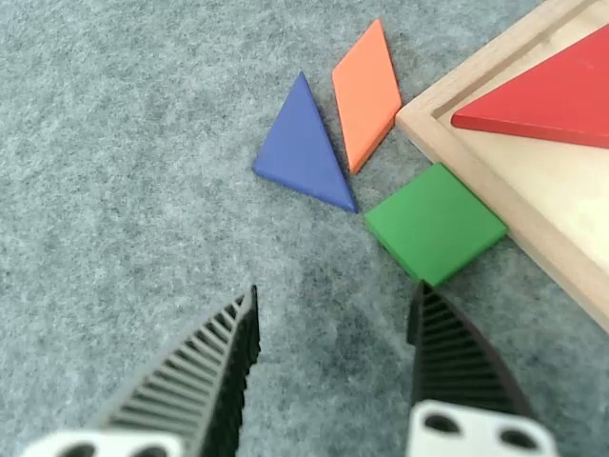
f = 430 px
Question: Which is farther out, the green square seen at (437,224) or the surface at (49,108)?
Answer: The surface at (49,108).

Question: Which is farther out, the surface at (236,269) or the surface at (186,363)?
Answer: The surface at (236,269).

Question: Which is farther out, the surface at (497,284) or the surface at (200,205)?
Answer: The surface at (200,205).

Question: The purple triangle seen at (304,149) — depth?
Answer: 17.3cm.

